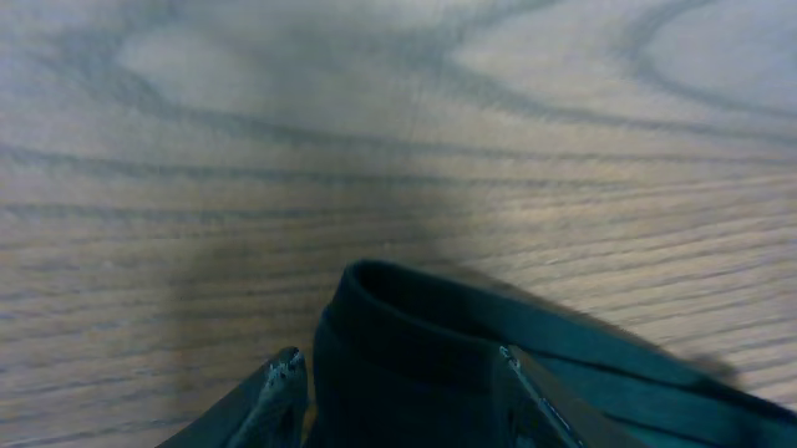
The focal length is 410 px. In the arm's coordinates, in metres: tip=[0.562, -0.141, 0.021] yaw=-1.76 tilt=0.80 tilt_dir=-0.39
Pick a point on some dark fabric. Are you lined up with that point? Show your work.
Dark fabric: at (419, 386)
Spot straight below the gripper: (381, 366)
Offset right in the picture ≈ 0.011 m
Offset up in the picture ≈ -0.006 m
Picture right, in the arm's axes = (cos(yaw), sin(yaw)) = (cos(-1.76), sin(-1.76)) = (-0.188, -0.982)
Picture up, in the arm's axes = (-sin(yaw), cos(yaw)) = (0.982, -0.188)
Move = offset right × picture right + offset up × picture up = 0.011 × (-0.188, -0.982) + (-0.006) × (0.982, -0.188) = (-0.008, -0.010) m
Goal = tip + move = (0.562, -0.141) + (-0.008, -0.010) = (0.554, -0.151) m
Distance to move = √((-0.008)² + (-0.010)²) = 0.013 m
Lined up (within 0.02 m)? 0.013 < 0.02, so yes
